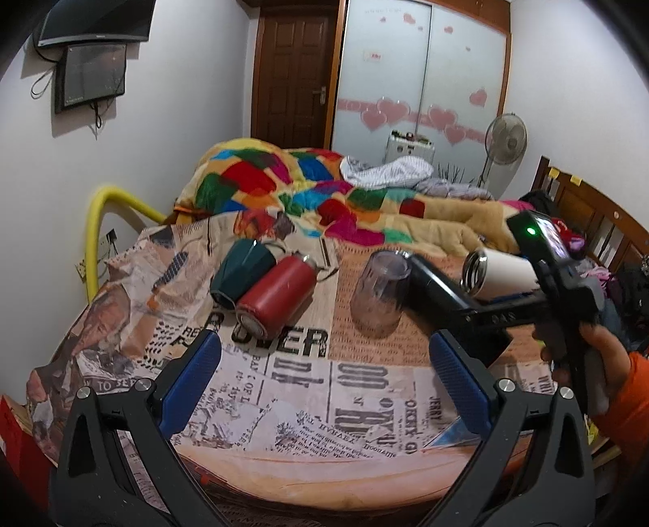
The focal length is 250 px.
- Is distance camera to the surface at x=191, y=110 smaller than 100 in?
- yes
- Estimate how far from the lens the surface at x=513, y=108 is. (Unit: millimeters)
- approximately 1392 mm
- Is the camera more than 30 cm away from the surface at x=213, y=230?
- yes
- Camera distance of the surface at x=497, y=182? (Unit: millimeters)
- approximately 1792 mm
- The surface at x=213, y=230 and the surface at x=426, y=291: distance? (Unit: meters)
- approximately 0.546 m
